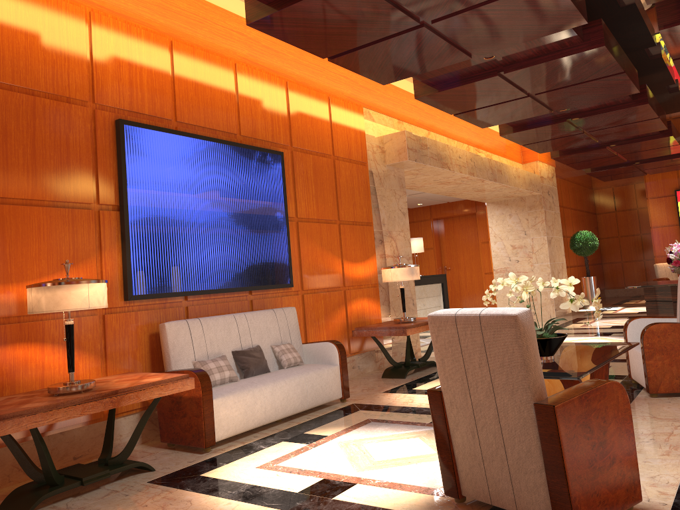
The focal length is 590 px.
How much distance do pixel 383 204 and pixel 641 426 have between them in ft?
15.4

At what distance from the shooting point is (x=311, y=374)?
206 inches

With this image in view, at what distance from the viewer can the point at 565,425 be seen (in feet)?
7.82

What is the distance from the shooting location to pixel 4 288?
389cm

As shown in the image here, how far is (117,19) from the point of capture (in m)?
4.89

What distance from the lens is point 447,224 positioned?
16.2m

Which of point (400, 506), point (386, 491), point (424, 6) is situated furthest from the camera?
point (424, 6)

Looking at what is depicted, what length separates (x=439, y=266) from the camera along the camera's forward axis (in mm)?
16119

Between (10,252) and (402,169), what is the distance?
5762 millimetres

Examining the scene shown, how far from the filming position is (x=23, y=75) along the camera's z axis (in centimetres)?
417

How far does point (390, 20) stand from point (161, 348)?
3328 mm

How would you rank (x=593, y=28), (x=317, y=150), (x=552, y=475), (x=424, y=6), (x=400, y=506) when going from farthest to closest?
(x=317, y=150), (x=593, y=28), (x=424, y=6), (x=400, y=506), (x=552, y=475)

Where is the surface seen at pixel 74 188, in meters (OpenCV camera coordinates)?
(-1.98, -0.32, 4.38)

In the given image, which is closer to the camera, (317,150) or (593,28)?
(593,28)

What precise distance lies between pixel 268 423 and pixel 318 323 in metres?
1.93

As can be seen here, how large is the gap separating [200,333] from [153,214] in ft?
3.47

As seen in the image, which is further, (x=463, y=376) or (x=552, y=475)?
(x=463, y=376)

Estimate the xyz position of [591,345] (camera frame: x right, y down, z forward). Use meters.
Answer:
(1.95, 0.88, 4.56)

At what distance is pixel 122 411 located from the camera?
4.48 meters

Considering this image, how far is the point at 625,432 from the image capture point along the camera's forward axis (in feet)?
8.61

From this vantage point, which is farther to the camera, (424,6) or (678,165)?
(678,165)

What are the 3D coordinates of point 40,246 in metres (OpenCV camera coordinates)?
(-2.10, 0.11, 4.12)

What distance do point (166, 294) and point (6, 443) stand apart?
1.66m
